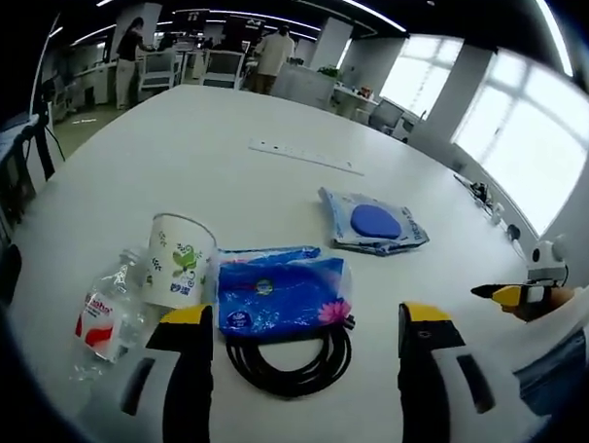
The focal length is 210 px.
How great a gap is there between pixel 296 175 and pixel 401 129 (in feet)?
9.832

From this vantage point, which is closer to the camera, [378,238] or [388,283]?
[388,283]

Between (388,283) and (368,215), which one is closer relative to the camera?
(388,283)

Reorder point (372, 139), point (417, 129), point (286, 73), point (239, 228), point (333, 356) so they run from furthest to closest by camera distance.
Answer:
point (417, 129) > point (286, 73) > point (372, 139) > point (239, 228) > point (333, 356)

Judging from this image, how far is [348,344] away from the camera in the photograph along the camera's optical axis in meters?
0.180

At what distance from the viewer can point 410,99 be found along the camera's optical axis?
278.7 centimetres

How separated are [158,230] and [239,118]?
50.2 centimetres

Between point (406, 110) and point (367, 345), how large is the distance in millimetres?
3949

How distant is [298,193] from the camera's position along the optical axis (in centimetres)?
35.9

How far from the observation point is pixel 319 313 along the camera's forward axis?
185 millimetres

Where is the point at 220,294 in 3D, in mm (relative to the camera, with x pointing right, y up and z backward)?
(-70, -68, -174)

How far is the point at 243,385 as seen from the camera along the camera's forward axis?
0.453ft

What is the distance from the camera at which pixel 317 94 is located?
4.515 ft

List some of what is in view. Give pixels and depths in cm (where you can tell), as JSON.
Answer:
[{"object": "printed paper cup", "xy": [180, 261], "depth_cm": 14.7}, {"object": "blue pouch", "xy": [372, 222], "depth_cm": 33.9}, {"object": "clear plastic bottle", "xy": [108, 316]}, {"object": "thin white strip", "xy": [304, 158], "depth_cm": 46.3}, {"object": "white table", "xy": [183, 151], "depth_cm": 35.2}, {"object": "black cable coil", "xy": [290, 360]}]

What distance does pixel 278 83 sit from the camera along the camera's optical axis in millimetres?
1313

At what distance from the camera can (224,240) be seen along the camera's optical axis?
24.6 centimetres

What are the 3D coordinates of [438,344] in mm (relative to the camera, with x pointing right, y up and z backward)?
(59, -52, -58)

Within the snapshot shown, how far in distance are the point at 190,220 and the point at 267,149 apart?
1.051ft
